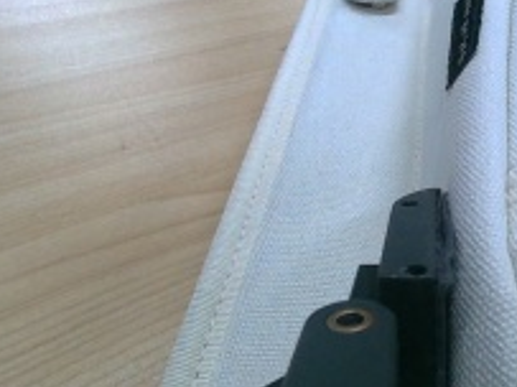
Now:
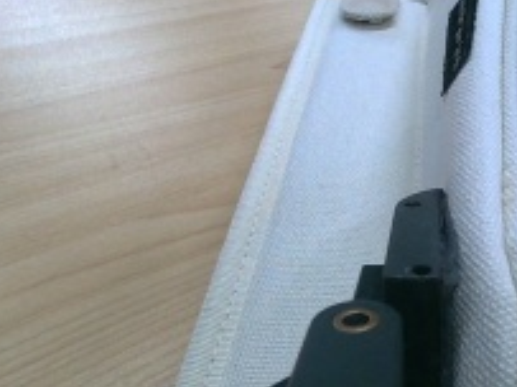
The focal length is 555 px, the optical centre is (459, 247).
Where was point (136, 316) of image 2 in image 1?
[146, 299]
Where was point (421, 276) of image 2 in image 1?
moved
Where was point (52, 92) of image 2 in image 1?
[59, 72]
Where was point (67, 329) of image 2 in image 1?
[77, 311]
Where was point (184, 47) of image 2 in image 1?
[192, 27]
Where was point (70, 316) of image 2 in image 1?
[79, 298]
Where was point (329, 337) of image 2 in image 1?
on the gripper
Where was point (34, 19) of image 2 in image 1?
out of view
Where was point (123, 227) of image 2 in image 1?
[132, 209]
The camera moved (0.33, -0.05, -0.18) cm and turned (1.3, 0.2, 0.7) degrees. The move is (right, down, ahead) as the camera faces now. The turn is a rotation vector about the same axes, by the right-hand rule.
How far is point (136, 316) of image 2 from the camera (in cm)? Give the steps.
In image 1: (146, 299)
Lens distortion: small
Without the rotation = (146, 299) rotated by (-1.3, -0.2, -0.7) degrees = (143, 316)
Shift in x = 143 − 136 = 7 px, too small to triangulate
Depth by eye ≈ 16.0 cm
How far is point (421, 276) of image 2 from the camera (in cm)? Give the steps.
In image 1: it moved, so can't triangulate
Depth by eye ≈ 8.1 cm
